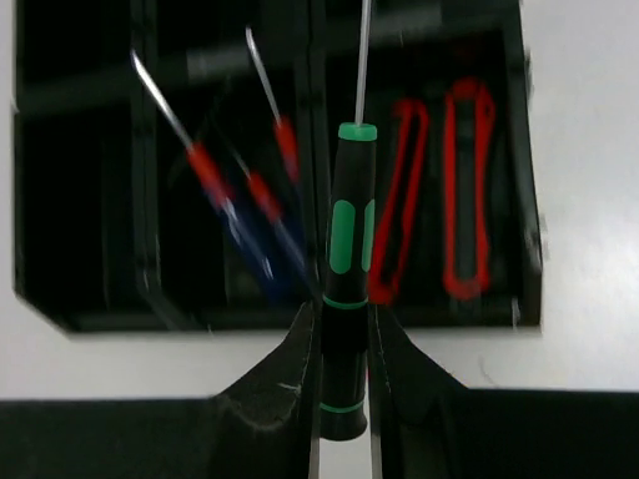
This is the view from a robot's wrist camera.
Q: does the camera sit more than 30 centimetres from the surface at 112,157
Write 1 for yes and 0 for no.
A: 1
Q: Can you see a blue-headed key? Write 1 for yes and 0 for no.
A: 0
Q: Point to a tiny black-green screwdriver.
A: 348,236
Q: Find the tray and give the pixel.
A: 85,222
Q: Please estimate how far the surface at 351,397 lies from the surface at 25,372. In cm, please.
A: about 43.6 centimetres
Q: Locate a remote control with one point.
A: no remote control in this image
